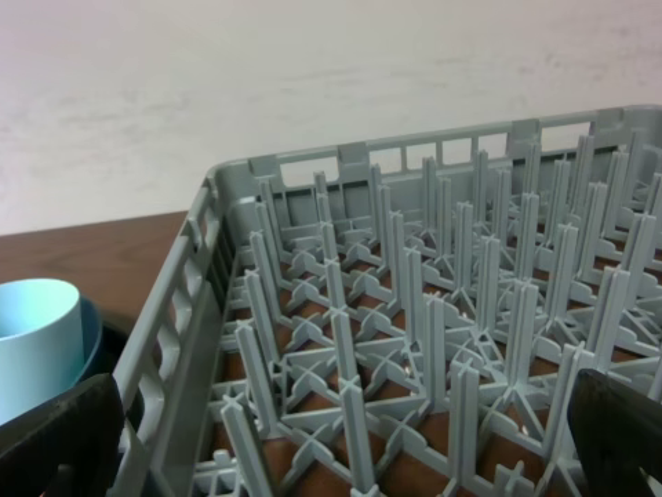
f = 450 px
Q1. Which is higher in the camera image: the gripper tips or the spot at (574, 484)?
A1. In the camera image, the gripper tips appear higher than the spot at (574, 484).

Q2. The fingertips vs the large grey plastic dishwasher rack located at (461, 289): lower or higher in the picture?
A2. In the picture, the fingertips appear lower than the large grey plastic dishwasher rack located at (461, 289).

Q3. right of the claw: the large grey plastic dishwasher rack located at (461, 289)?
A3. Yes

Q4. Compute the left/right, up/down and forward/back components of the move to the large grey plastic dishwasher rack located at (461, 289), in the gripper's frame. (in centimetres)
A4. You'd move 9.9 cm right, 12.0 cm down and 26.0 cm forward.

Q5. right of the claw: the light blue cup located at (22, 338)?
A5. No

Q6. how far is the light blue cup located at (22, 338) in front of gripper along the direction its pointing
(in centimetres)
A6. Around 14.1 cm forward.

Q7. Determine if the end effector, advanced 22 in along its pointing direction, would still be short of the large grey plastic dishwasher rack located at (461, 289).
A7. No

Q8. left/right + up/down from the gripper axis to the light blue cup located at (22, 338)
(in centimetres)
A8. To center the light blue cup located at (22, 338) on the tool axis, the gripper moves 18.8 cm left and 8.6 cm down.

